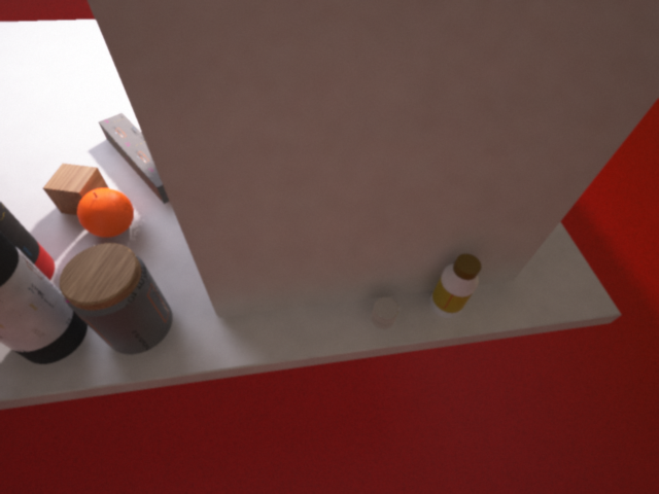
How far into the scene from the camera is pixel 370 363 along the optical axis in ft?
3.728

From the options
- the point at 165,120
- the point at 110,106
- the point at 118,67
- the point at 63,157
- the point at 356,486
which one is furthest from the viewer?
the point at 356,486

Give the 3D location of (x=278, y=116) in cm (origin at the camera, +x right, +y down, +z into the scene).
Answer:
(-3.8, -9.6, 29.3)

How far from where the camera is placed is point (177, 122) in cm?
28.3

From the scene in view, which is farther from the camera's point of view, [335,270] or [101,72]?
[101,72]

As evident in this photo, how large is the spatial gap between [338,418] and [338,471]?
12.4 cm

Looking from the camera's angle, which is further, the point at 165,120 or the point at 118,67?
the point at 165,120

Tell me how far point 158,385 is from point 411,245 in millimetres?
354

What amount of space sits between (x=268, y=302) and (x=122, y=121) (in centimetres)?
44.9

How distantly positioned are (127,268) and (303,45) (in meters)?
0.293

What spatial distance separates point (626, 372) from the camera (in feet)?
3.788

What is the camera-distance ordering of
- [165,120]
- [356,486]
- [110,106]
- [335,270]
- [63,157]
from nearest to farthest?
[165,120]
[335,270]
[63,157]
[110,106]
[356,486]

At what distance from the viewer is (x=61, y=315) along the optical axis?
451 mm

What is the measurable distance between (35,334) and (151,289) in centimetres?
13.0

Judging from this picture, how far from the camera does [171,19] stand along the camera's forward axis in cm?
22.9

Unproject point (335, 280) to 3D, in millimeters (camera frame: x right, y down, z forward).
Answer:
(7, 42, 495)

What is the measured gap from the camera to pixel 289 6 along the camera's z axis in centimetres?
23.4

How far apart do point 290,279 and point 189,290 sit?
16.3 cm

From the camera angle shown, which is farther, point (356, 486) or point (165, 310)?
point (356, 486)

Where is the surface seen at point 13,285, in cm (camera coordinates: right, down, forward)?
(-30.4, 3.7, 38.1)

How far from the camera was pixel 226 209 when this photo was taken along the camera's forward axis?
36.2cm

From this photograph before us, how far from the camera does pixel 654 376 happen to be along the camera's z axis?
1151 mm

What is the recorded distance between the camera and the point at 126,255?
0.421 meters
